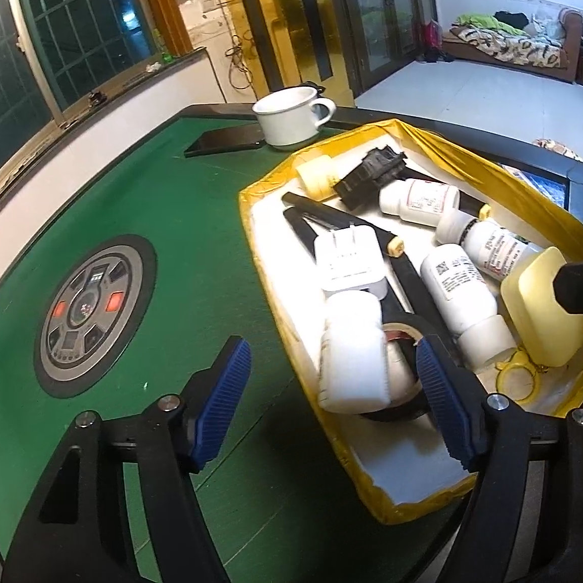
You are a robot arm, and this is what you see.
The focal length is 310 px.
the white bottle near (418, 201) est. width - 3.5 centimeters
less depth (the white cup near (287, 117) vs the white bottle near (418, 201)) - The white bottle
